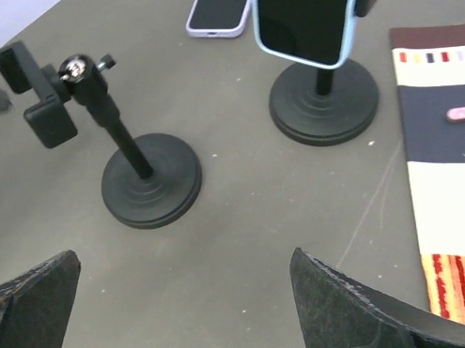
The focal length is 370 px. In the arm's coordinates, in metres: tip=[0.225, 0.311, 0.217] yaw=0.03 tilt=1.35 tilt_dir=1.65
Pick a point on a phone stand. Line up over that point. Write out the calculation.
Phone stand: pixel (320, 108)
Going straight down, the gripper lands at: (236, 334)
Offset right in the picture ≈ 0.102 m
Offset up in the picture ≈ 0.216 m
Picture right, in the arm's axes = (cos(yaw), sin(yaw)) = (cos(0.03), sin(0.03)) = (1.000, 0.030)
Picture up, in the arm's axes = (-sin(yaw), cos(yaw)) = (-0.030, 1.000)
Move = offset right · picture right + offset up · picture up = 0.102 · (1.000, 0.030) + 0.216 · (-0.030, 1.000) = (0.096, 0.219) m
Goal = tip + move = (0.225, 0.311) + (0.096, 0.219) = (0.321, 0.530) m
Distance to move = √(0.096² + 0.219²) = 0.239 m
Lined up before the move (within 0.02 m)? 0.239 ≥ 0.02, so no
